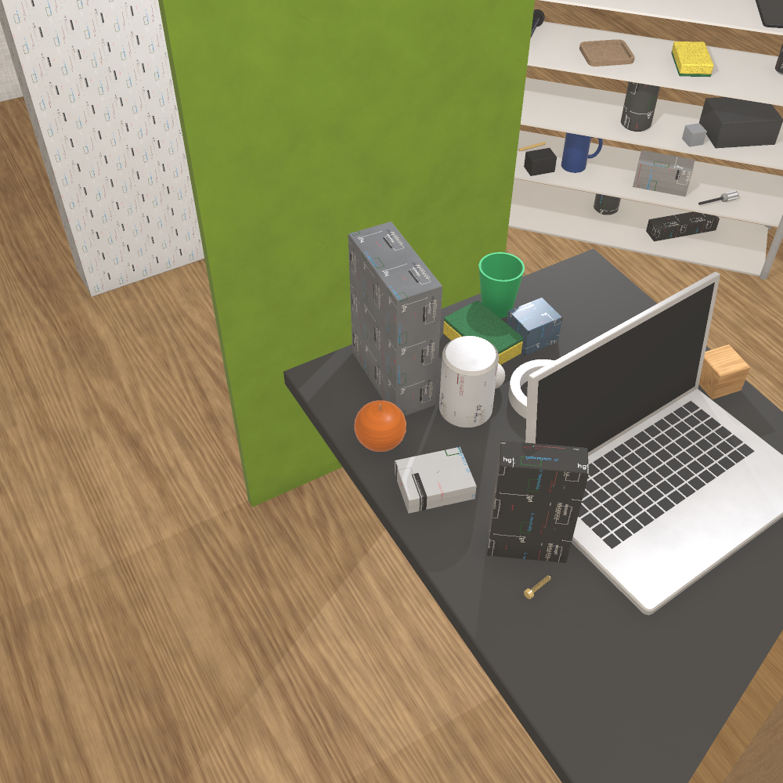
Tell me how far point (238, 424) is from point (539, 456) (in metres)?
0.858

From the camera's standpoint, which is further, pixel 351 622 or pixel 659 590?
pixel 351 622

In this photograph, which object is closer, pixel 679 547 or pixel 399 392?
pixel 679 547

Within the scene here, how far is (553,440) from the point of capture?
116.8cm

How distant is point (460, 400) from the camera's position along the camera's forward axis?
4.092 feet

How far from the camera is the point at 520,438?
50.30 inches

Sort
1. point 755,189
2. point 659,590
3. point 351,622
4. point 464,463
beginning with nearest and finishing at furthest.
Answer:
point 659,590, point 464,463, point 351,622, point 755,189

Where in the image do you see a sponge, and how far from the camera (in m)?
(485, 328), 1.378 m

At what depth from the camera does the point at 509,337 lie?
4.476ft

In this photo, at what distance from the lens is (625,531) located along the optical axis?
1159 mm

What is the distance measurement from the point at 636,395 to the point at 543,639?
1.153 feet

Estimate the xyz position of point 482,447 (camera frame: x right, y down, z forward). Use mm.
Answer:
(123, 75, 1266)

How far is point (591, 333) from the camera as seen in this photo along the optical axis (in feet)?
4.657

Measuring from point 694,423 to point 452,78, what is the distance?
0.659 m

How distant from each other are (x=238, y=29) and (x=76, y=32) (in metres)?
0.869

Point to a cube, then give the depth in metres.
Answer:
(723, 372), 1.296 metres

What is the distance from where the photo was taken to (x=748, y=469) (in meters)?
1.227

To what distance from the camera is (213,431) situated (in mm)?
2090

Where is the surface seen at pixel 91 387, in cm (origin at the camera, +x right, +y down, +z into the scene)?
(-69.6, -1.0, 218.1)
